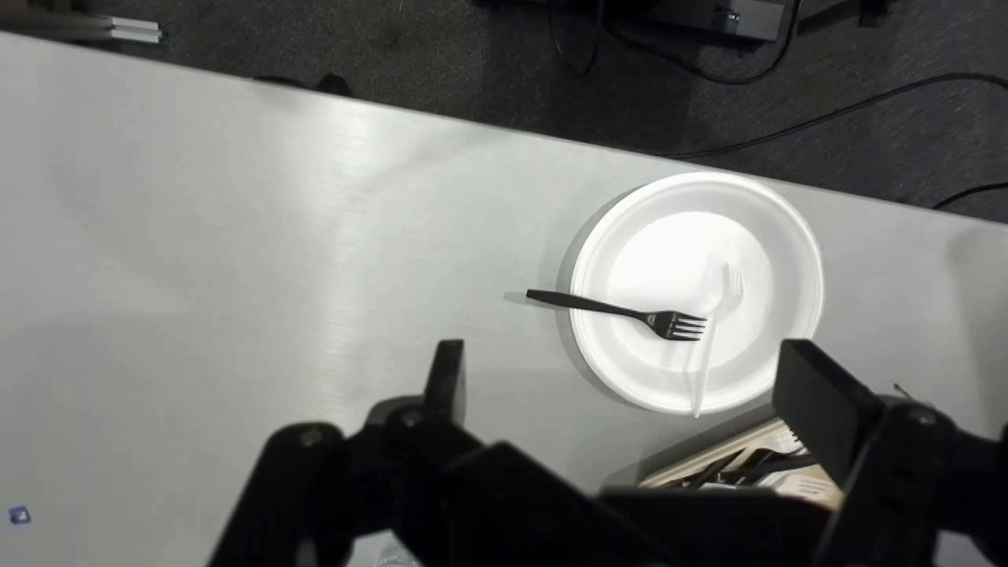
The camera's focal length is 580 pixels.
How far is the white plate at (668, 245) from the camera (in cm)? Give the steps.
Actual span ≈ 22.8 cm
Opposite edges: (603, 382), (785, 199)
Span in pixels = √((785 - 603)² + (382 - 199)²) = 258 px
Distance from the camera = focal length · actual span / span in pixels = 580 · 22.8 / 258 = 51.3 cm
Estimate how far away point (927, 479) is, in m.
0.089
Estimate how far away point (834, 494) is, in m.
0.577
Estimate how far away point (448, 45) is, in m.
1.225
